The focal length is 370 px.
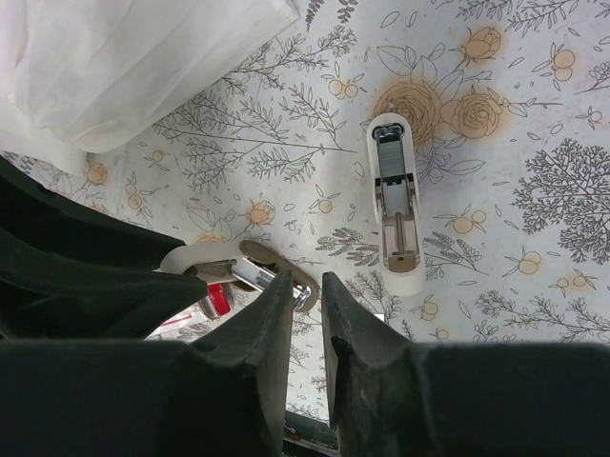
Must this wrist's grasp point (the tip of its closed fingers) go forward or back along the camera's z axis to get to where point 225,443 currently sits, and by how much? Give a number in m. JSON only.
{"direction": "back", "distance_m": 0.100}

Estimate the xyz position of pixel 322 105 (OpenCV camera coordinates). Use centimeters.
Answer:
(0.9, -8.3, 24.1)

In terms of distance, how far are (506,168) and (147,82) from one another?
0.229m

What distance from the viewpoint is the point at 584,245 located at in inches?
8.70

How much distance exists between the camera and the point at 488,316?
24.3 cm

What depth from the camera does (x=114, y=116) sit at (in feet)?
0.779

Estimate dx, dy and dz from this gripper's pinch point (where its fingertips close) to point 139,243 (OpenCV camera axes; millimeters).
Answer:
(-90, -13, 49)

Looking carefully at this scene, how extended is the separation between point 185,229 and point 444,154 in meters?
0.191

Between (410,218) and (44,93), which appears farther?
(44,93)

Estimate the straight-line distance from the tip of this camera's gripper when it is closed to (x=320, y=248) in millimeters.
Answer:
112

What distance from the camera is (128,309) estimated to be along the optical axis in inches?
6.80

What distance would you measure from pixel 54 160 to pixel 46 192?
139 millimetres

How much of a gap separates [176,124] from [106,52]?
6.0cm

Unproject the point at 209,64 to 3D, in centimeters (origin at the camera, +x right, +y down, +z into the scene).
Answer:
(-6.1, -10.4, 22.9)

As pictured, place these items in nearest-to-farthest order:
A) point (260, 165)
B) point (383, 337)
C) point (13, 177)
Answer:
point (383, 337) < point (13, 177) < point (260, 165)

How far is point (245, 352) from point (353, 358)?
0.020m

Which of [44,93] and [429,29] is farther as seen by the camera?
[44,93]

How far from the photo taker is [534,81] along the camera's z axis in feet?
0.690

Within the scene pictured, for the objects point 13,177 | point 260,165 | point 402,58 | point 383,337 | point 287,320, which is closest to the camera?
point 383,337

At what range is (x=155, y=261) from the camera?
21.3cm

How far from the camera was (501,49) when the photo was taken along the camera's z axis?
0.692ft

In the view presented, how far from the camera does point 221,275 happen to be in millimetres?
235

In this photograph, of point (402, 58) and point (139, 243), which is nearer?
point (139, 243)

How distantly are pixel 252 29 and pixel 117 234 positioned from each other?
0.463 ft

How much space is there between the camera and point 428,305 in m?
0.251

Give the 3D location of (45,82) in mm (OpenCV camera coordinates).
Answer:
(-171, -98, 240)

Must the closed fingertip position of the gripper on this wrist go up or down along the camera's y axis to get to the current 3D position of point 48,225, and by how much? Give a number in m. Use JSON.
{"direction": "up", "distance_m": 0.022}
